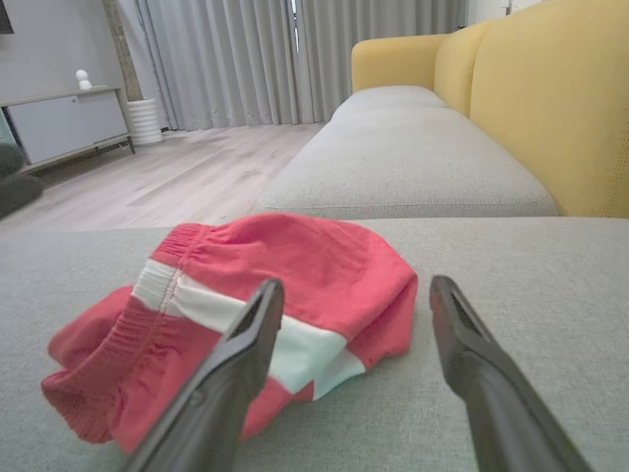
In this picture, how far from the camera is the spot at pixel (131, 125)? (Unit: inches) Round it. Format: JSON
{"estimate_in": 122}
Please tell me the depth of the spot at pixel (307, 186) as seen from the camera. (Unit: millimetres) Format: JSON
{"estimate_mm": 700}
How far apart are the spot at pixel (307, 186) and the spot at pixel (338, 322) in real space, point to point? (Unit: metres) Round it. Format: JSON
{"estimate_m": 0.53}
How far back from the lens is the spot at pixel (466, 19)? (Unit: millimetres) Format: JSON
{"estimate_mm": 3071}
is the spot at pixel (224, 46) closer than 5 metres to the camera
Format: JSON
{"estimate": true}
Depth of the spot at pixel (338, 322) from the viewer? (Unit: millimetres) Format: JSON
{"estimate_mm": 194}
